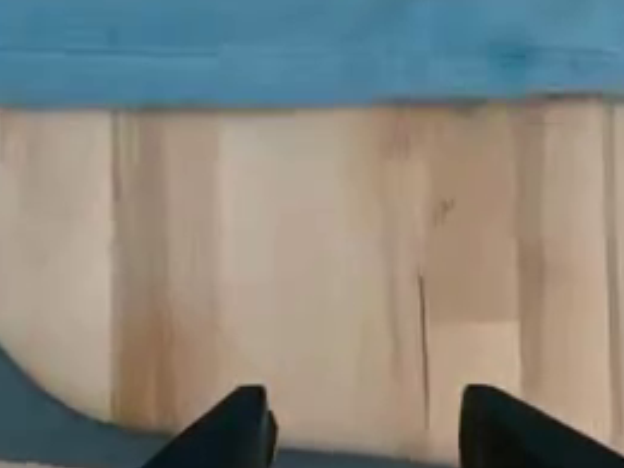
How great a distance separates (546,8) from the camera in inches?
14.02

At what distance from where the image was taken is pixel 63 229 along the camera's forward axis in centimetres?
31.3

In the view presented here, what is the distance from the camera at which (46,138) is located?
12.43 inches

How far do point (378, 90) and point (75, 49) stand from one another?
5.02 inches

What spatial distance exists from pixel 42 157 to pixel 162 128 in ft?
0.16

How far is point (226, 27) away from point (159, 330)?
129mm

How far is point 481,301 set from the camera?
0.35m

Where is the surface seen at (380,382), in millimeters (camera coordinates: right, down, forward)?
(29, 65, 335)

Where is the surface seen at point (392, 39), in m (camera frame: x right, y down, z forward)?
(0.035, -0.084, 0.346)

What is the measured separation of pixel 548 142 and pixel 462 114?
0.04 m

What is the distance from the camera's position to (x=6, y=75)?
310mm

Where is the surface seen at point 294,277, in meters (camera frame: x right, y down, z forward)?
(-0.008, 0.019, 0.332)

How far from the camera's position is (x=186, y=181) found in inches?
12.85

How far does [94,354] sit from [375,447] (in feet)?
0.41

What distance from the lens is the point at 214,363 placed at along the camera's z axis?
32.0 centimetres

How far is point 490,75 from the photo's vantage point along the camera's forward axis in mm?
351

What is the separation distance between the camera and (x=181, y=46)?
32.5cm

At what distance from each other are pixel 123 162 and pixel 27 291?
6.5cm
